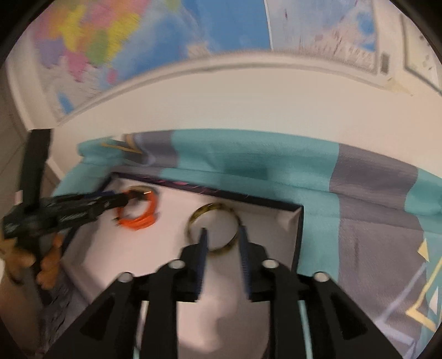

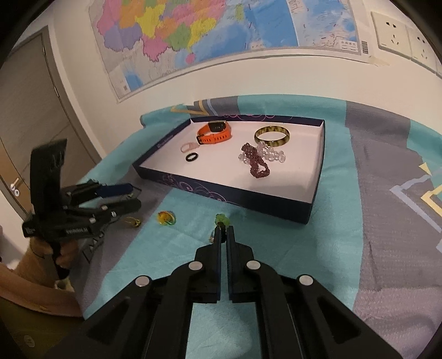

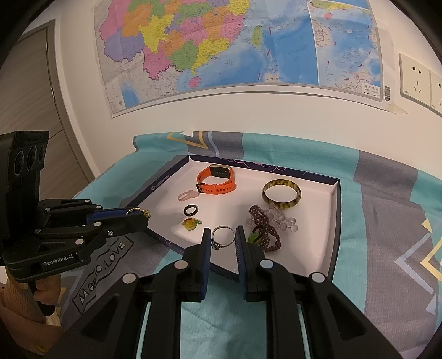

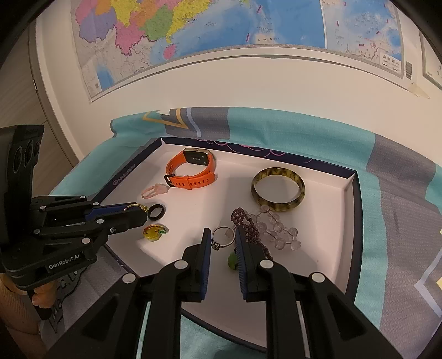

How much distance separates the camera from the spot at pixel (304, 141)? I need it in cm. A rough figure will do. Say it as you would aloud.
twenty-four centimetres
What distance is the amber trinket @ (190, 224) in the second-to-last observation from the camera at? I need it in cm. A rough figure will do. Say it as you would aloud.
twenty-three centimetres
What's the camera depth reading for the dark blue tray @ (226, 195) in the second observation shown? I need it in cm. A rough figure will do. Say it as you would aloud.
eighteen centimetres
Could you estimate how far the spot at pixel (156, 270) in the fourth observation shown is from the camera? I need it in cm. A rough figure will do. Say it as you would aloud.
fourteen centimetres
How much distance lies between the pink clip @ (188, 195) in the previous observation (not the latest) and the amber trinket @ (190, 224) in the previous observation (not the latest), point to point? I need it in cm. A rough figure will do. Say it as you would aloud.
seven centimetres
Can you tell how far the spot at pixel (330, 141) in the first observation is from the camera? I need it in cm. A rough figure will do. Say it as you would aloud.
nineteen centimetres
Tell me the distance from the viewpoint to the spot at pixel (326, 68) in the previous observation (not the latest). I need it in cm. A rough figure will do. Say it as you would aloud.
twenty centimetres
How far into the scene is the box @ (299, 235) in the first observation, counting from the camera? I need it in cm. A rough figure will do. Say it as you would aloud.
thirteen centimetres
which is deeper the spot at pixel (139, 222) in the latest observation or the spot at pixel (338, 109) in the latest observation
the spot at pixel (338, 109) in the latest observation
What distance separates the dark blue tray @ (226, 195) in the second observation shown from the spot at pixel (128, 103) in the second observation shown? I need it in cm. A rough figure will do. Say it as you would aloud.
seventy-two centimetres
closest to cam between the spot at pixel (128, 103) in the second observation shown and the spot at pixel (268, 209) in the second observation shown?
the spot at pixel (268, 209) in the second observation shown
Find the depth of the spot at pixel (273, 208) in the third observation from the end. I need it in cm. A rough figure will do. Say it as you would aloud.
sixteen centimetres
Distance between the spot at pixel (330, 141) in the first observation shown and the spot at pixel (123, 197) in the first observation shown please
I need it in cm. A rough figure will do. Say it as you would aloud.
twenty-eight centimetres
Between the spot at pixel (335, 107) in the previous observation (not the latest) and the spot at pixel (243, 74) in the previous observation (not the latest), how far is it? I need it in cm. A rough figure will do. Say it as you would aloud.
nineteen centimetres
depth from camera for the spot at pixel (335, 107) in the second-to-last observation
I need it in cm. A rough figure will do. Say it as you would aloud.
twenty-three centimetres
